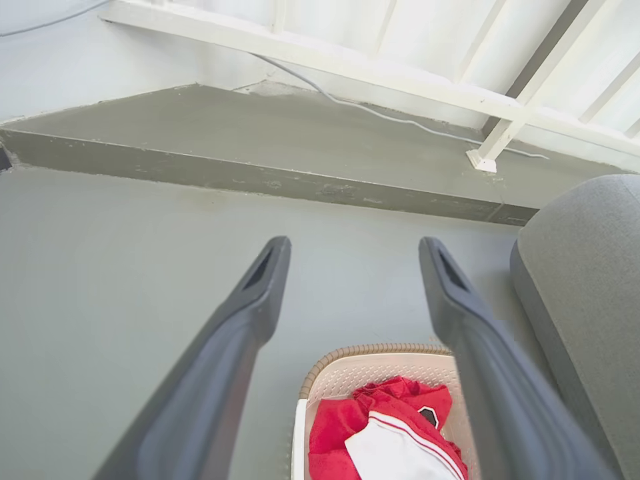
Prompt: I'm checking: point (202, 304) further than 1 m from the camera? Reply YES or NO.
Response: NO

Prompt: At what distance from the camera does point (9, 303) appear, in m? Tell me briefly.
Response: Point (9, 303) is at a depth of 0.439 m.

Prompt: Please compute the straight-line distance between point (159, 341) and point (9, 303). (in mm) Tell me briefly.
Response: In the real scene, point (159, 341) and point (9, 303) are separated by 200 mm, point to point.

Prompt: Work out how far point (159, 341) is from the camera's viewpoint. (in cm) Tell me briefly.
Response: The camera sees point (159, 341) at a depth of 46.1 cm.

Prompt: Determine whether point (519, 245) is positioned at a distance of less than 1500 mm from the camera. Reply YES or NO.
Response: YES

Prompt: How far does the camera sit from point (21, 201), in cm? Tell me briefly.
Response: Point (21, 201) appears at a camera distance of 52.8 cm.

